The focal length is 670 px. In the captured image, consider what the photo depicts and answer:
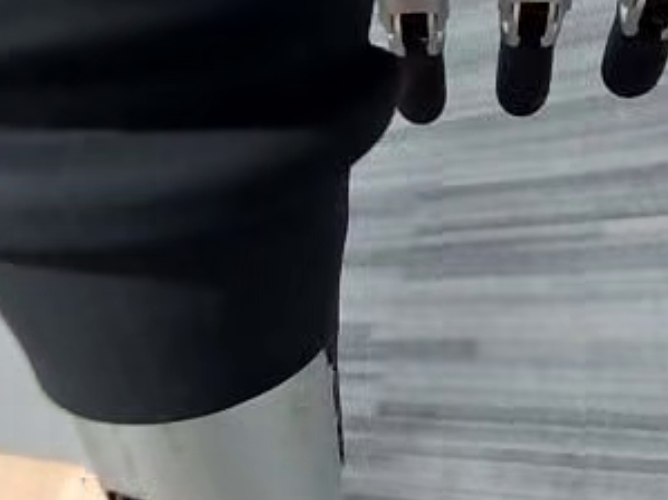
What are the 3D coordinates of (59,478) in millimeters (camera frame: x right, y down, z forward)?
(-112, 95, 297)

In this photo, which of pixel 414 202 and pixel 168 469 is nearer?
pixel 168 469

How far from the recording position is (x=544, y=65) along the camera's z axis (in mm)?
170

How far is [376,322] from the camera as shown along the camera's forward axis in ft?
2.75

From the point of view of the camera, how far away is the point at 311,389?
9.0cm

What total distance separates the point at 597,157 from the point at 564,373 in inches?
10.90

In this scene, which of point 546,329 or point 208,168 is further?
point 546,329

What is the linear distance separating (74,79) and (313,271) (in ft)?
0.11

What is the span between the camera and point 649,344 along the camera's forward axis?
0.65 meters

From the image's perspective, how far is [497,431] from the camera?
68.4 centimetres

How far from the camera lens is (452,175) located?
0.89 metres

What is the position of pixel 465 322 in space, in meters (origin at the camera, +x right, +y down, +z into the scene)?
(0.153, 0.084, 0.769)

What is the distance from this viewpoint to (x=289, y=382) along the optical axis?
0.09 m

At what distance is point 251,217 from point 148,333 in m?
0.02

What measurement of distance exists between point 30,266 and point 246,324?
2.2 cm

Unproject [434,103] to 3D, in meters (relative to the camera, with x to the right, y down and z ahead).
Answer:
(0.026, -0.037, 0.170)

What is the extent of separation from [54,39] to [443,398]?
0.72 meters

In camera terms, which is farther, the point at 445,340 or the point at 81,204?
the point at 445,340

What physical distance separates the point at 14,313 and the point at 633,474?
634 mm

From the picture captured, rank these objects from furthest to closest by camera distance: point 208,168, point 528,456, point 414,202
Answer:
1. point 414,202
2. point 528,456
3. point 208,168

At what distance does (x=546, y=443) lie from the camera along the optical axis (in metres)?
0.65

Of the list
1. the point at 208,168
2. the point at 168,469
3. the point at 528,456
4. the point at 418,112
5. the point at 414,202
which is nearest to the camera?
the point at 208,168

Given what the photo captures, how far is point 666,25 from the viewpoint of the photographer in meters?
0.14
